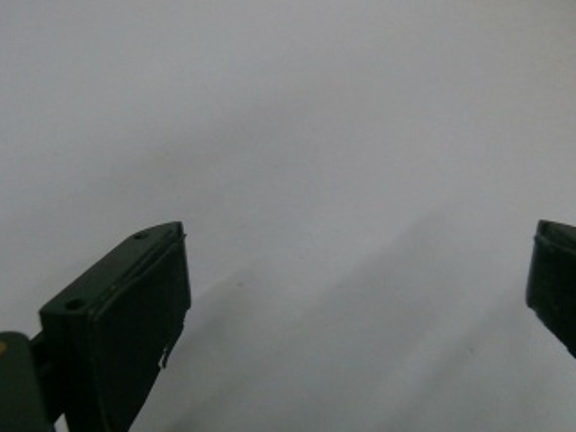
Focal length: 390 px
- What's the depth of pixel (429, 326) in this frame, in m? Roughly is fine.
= 0.12
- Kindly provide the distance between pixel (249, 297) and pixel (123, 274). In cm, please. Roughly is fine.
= 6
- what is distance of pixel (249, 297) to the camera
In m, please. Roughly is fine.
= 0.12
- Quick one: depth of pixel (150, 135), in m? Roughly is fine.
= 0.15
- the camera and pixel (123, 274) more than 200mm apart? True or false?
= False.
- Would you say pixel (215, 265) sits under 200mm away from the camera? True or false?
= True.
